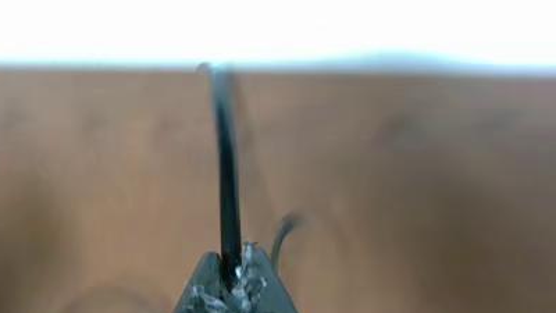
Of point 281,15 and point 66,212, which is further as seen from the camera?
point 281,15

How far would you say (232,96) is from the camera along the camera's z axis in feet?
1.560

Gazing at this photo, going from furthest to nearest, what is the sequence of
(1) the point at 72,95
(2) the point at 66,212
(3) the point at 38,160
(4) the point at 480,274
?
1. (1) the point at 72,95
2. (3) the point at 38,160
3. (2) the point at 66,212
4. (4) the point at 480,274

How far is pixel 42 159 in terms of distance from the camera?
0.450 metres

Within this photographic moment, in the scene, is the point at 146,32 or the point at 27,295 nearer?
the point at 27,295

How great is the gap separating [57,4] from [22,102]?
0.120 metres

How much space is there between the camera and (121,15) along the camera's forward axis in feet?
1.600

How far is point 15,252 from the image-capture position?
400mm

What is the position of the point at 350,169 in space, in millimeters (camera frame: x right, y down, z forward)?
(65, 11, 426)

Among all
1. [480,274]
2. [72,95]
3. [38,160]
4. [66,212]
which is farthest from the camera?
[72,95]

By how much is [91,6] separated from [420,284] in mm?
432

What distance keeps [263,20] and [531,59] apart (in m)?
0.271

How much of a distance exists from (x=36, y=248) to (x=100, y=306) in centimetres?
9.1

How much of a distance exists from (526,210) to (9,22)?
1.940 ft

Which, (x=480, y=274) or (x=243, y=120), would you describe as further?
(x=243, y=120)

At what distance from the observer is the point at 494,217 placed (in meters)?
0.398

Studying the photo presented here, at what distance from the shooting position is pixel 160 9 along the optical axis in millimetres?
472

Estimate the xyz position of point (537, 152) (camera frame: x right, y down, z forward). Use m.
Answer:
(0.226, -0.005, 0.426)

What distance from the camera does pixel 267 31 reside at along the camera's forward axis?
48.4cm

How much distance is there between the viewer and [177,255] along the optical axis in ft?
1.289

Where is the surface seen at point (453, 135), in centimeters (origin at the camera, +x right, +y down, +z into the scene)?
(16.1, -2.0, 43.9)

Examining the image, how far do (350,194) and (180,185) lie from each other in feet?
0.519

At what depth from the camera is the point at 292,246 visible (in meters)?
0.392
